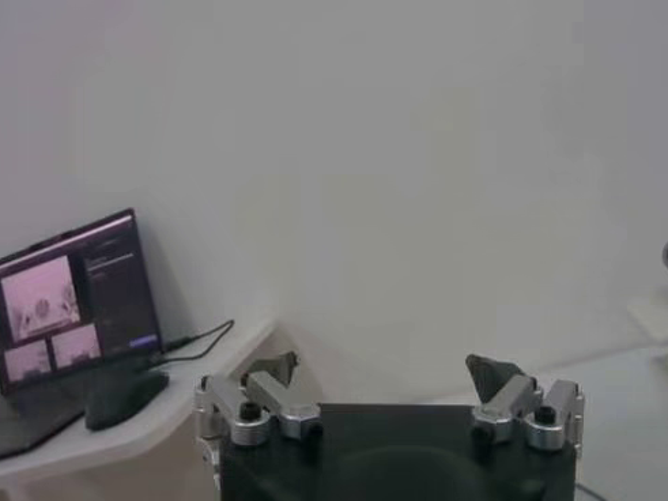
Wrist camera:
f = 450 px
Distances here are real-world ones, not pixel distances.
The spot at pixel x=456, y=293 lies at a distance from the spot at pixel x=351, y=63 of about 37.9 centimetres.
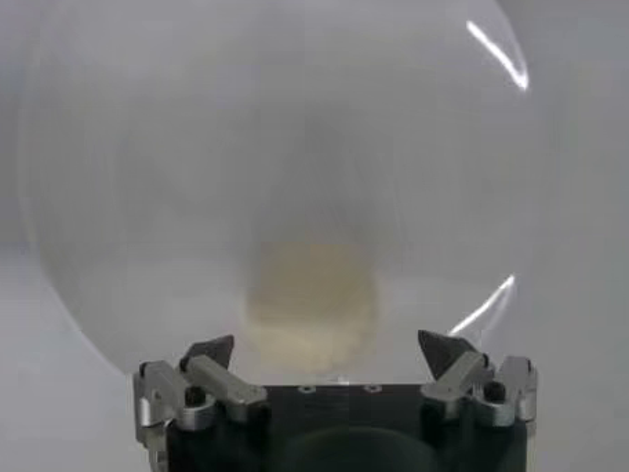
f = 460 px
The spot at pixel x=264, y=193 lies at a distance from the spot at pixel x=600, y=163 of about 26.6 centimetres.
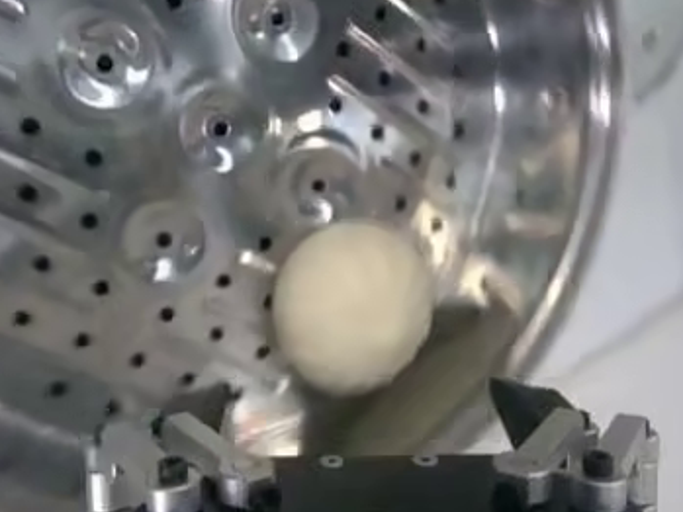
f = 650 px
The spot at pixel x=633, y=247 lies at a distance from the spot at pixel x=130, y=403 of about 49.1 centimetres.
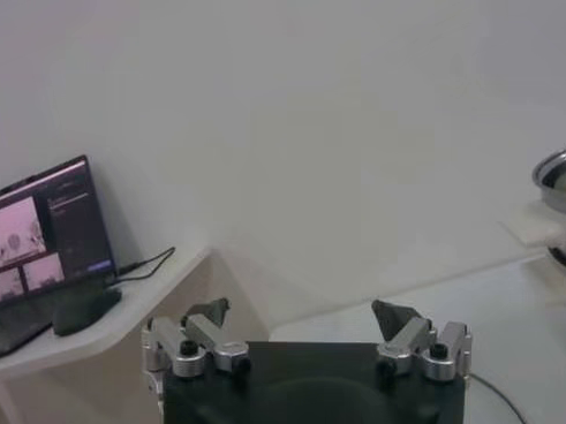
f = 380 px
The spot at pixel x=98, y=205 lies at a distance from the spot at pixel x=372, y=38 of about 59.8 centimetres.
